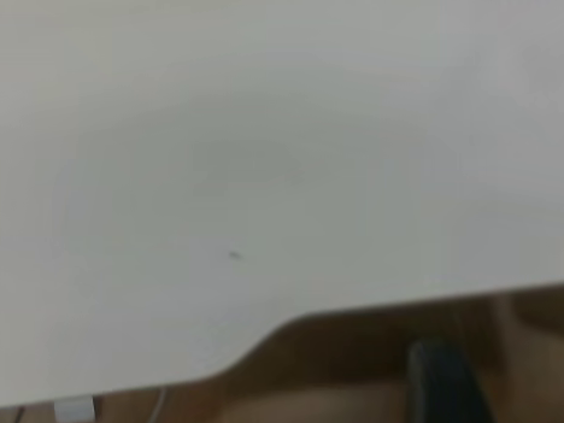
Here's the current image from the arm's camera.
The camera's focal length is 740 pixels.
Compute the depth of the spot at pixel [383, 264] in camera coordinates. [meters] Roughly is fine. Roughly 0.35 m from the viewpoint.
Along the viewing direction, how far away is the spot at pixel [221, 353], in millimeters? It's roughly 339 mm from the lens.
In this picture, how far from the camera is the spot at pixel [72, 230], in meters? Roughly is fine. That's 0.36 m.
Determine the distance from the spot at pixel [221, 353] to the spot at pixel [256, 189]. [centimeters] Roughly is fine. About 8 cm, straight-line.
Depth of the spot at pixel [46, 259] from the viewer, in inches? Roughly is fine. It's about 14 in away.
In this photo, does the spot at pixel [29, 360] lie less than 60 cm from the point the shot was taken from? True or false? True
